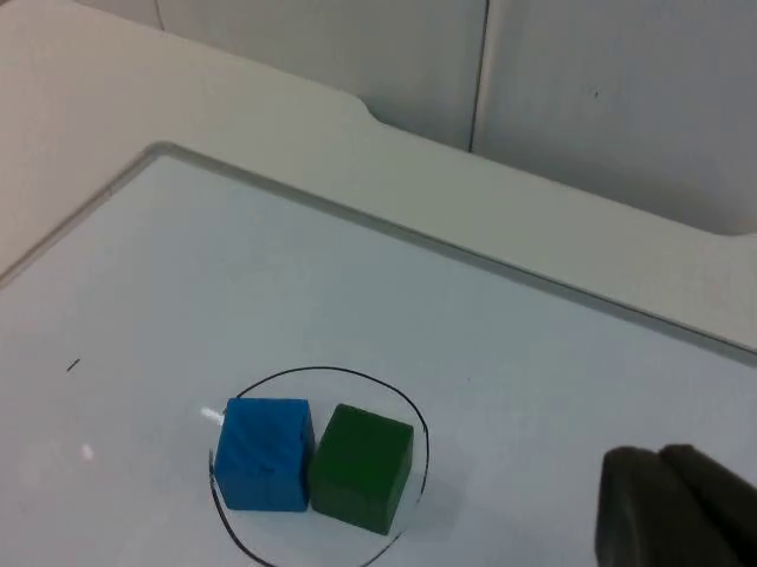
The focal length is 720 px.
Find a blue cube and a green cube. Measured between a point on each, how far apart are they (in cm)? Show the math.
Blue cube: at (266, 443), depth: about 41.4 cm
Green cube: at (361, 463), depth: about 40.4 cm
Difference in the image plane: about 5.5 cm
Depth difference = 41.4 - 40.4 = 1.0 cm
Total distance = sqrt(difference in the image plane^2 + depth difference^2) = sqrt(5.5^2 + 1.0^2) = 5.6 cm
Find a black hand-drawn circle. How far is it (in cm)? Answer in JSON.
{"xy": [245, 549], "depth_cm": 42.7}
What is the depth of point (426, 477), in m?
0.457
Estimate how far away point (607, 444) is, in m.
0.473
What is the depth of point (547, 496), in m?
0.448
